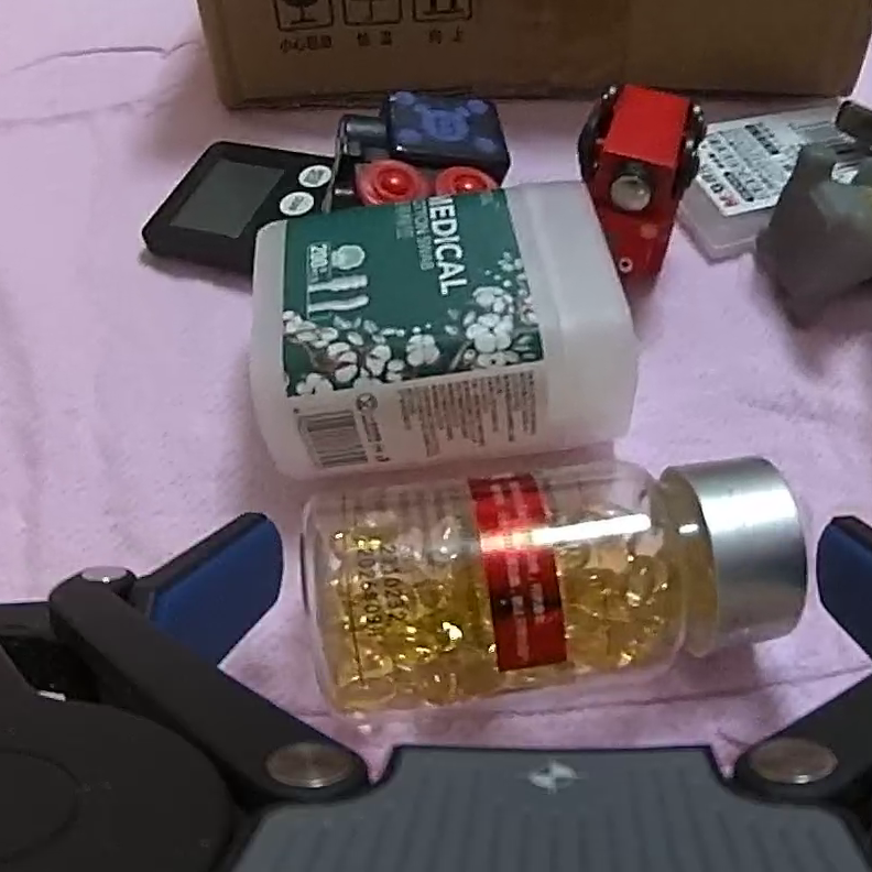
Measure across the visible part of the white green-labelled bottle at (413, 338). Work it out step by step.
True size ~ 8.2 cm
Edges: (250, 361), (630, 308)
Size in pixels = sqrt((630 - 250)**2 + (361 - 308)**2) = 384 px
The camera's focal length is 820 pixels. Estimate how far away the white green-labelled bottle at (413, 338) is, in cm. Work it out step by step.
Distance = focal length * true size / size in pixels = 820 * 8.2 / 384 = 17.5 cm
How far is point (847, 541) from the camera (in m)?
0.125
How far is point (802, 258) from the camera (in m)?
0.226
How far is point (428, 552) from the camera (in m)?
0.137
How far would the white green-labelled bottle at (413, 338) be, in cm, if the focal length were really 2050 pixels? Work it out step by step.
Distance = focal length * true size / size in pixels = 2050 * 8.2 / 384 = 43.8 cm
